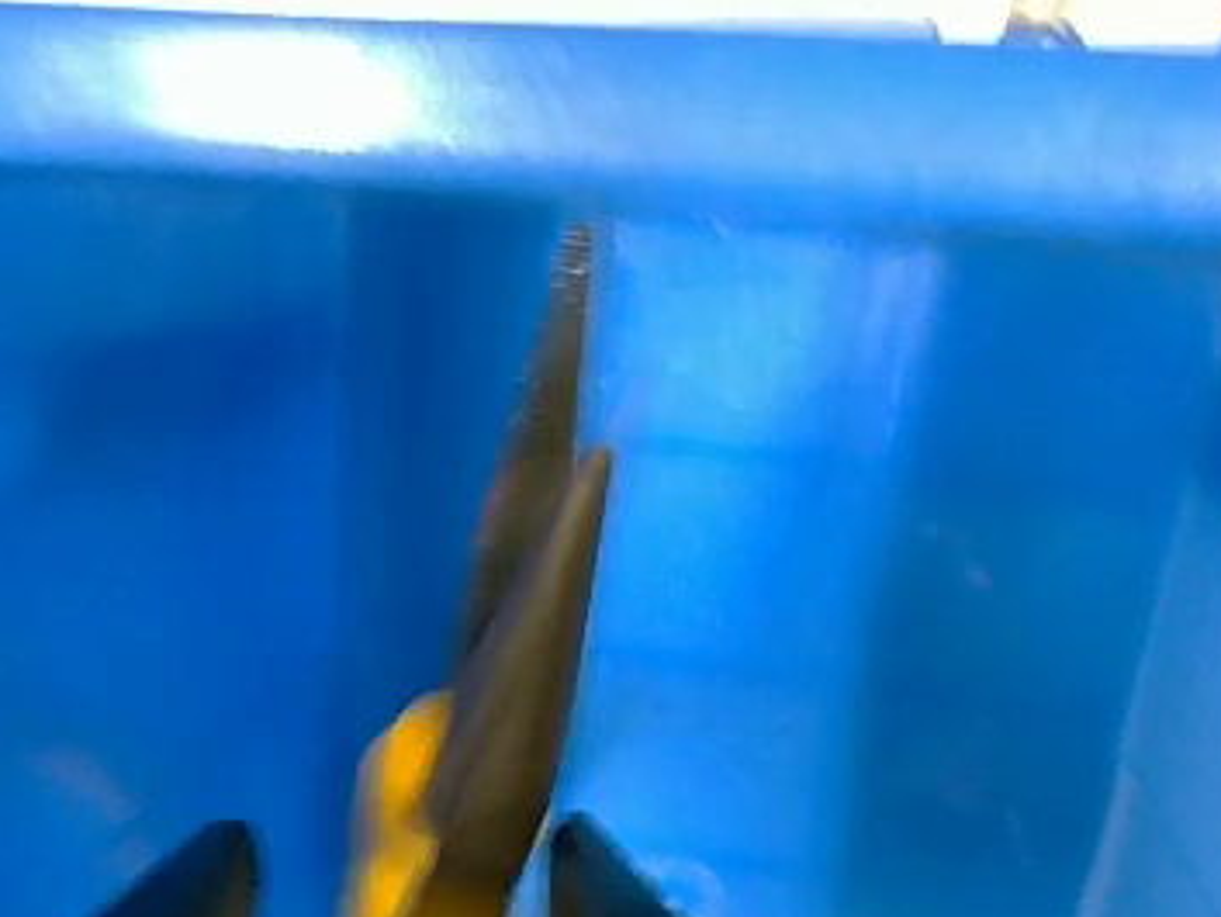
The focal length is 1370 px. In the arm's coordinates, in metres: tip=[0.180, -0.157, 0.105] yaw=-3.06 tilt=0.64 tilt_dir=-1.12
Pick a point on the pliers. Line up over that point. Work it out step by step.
Pliers: at (458, 783)
Spot straight below the gripper: (398, 840)
Error right in the picture: about 0.007 m
Error up in the picture: about 0.006 m
Picture right, in the arm's axes = (cos(yaw), sin(yaw)) = (cos(-3.06), sin(-3.06)) = (-0.997, -0.082)
Picture up, in the arm's axes = (-sin(yaw), cos(yaw)) = (0.082, -0.997)
Move = error right * picture right + error up * picture up = 0.007 * (-0.997, -0.082) + 0.006 * (0.082, -0.997) = (-0.006, -0.007) m
Goal = tip + move = (0.180, -0.157) + (-0.006, -0.007) = (0.174, -0.164) m
Distance to move = sqrt((-0.006)^2 + (-0.007)^2) = 0.009 m
Lined up already (within 0.02 m)? 0.009 < 0.02, so yes
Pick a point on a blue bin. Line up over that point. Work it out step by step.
Blue bin: at (1067, 690)
Spot straight below the gripper: (398, 840)
Error right in the picture: about 0.080 m
Error up in the picture: about -0.004 m
Picture right, in the arm's axes = (cos(yaw), sin(yaw)) = (cos(-3.06), sin(-3.06)) = (-0.997, -0.082)
Picture up, in the arm's axes = (-sin(yaw), cos(yaw)) = (0.082, -0.997)
Move = error right * picture right + error up * picture up = 0.080 * (-0.997, -0.082) + (-0.004) * (0.082, -0.997) = (-0.080, -0.003) m
Goal = tip + move = (0.180, -0.157) + (-0.080, -0.003) = (0.100, -0.160) m
Distance to move = sqrt((-0.080)^2 + (-0.003)^2) = 0.080 m
Lined up already (within 0.02 m)? 0.080 >= 0.02, so no
